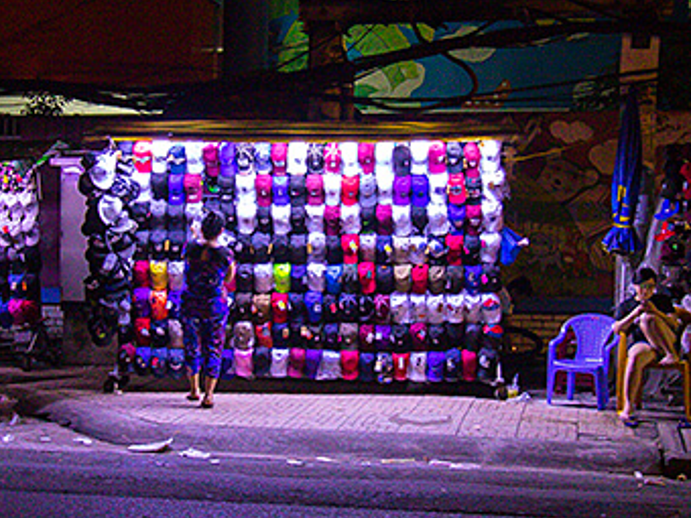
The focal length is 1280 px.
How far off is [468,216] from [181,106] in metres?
5.74

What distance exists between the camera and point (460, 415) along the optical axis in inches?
469

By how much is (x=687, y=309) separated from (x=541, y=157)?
5.00 m

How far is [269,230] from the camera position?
43.9 ft

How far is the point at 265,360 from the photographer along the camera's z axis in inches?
529

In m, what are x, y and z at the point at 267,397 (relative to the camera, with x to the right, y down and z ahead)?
(-0.82, 1.44, 13.32)

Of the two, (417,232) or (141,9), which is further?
(141,9)

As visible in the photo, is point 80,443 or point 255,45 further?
point 255,45

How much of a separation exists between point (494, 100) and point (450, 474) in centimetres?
1057

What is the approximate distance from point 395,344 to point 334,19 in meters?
3.42

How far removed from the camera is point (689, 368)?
11655mm

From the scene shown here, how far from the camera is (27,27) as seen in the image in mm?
19572

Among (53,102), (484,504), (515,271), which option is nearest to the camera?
(484,504)

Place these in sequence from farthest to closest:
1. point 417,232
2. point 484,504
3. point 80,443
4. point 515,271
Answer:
point 515,271 → point 417,232 → point 80,443 → point 484,504

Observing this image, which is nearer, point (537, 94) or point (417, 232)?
point (417, 232)

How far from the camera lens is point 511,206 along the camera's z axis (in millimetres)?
17188

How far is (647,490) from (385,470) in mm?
1983

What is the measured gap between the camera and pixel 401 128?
12951 mm

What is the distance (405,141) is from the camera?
13149 millimetres

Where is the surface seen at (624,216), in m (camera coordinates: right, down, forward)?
(2.85, -0.44, 13.09)

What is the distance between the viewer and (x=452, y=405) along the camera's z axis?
12.6m

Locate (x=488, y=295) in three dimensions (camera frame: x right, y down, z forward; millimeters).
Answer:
(1465, 372, 13139)

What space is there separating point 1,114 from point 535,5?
14.1 metres
